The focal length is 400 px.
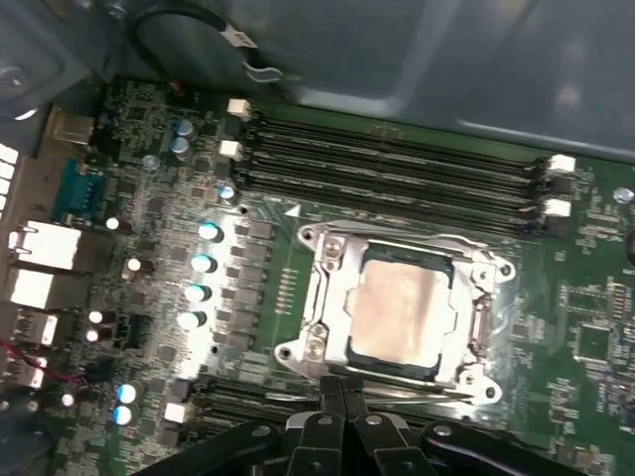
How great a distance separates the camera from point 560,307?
182mm

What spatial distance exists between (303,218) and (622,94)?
5.29 inches

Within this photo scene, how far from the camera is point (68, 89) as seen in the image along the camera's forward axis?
0.169m

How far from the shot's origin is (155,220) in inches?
7.39

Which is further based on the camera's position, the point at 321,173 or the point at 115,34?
the point at 321,173

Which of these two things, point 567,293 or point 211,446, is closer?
point 211,446

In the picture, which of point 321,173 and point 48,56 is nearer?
point 48,56

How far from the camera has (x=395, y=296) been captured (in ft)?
0.574

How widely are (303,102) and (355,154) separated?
0.125 feet

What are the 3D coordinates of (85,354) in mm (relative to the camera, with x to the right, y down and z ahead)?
(-105, 51, 178)

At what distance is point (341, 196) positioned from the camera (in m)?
0.188

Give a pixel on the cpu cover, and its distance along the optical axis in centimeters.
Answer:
(331, 298), 17.7 centimeters

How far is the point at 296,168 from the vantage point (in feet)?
0.619

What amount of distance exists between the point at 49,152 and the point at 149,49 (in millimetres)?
62

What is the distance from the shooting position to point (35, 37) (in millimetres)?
122

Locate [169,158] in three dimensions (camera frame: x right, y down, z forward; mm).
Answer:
(-71, -41, 192)

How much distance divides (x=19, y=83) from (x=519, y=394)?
9.08 inches

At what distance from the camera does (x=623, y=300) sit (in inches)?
7.17
